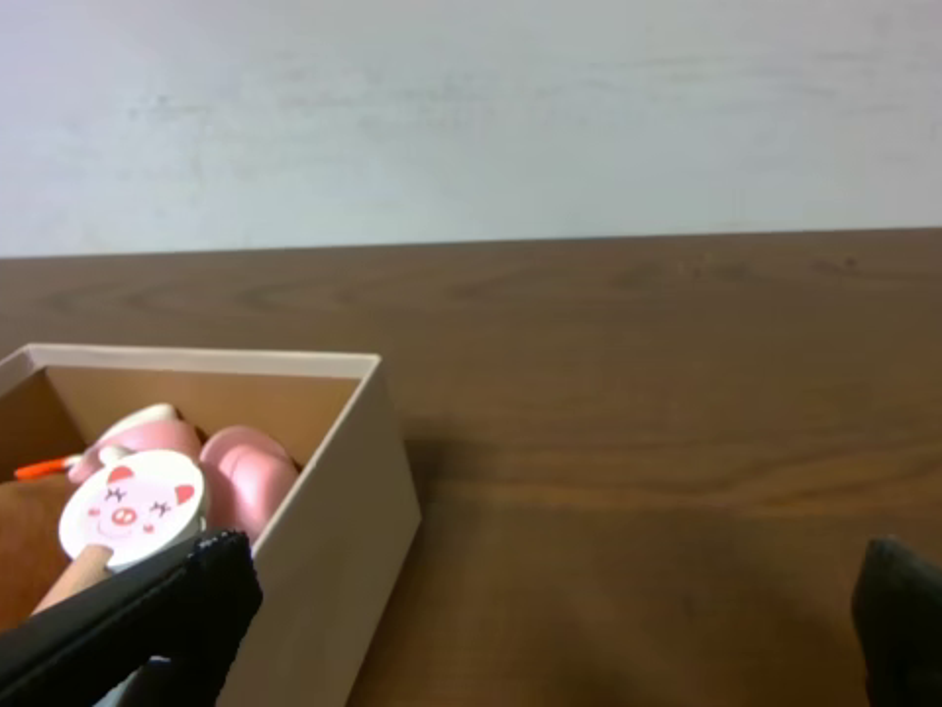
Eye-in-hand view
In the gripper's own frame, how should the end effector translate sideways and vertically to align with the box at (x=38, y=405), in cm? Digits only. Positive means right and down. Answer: -24.4, 7.8
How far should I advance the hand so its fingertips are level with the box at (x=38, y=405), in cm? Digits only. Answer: 19.0
